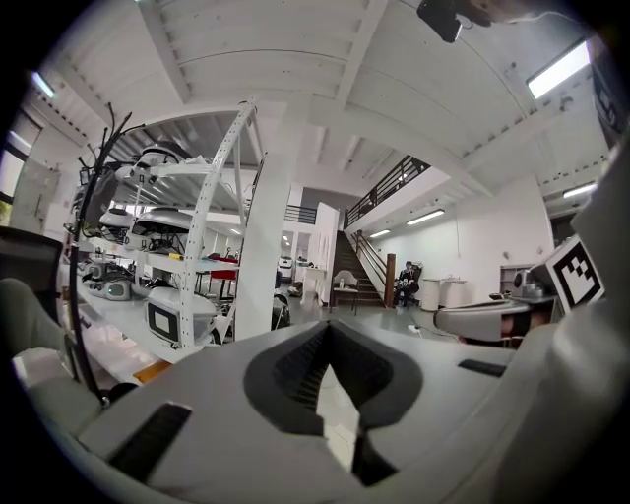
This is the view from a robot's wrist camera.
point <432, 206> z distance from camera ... 10.0 feet
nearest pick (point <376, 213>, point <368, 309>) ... point <368, 309>
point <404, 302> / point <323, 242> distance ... 7.9 feet
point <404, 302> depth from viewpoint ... 10.4 feet
